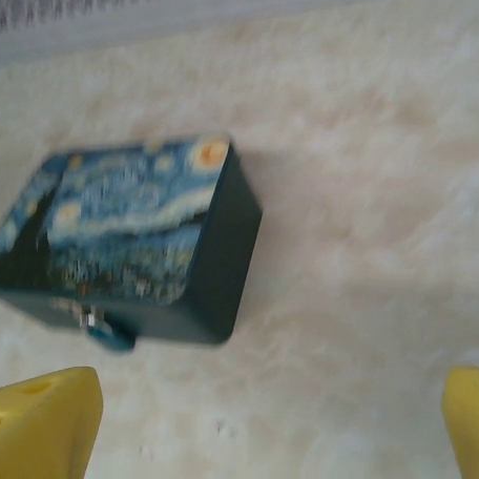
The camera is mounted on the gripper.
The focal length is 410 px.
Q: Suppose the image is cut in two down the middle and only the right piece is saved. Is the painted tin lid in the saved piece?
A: No.
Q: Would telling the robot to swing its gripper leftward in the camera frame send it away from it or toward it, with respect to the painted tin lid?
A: Toward it.
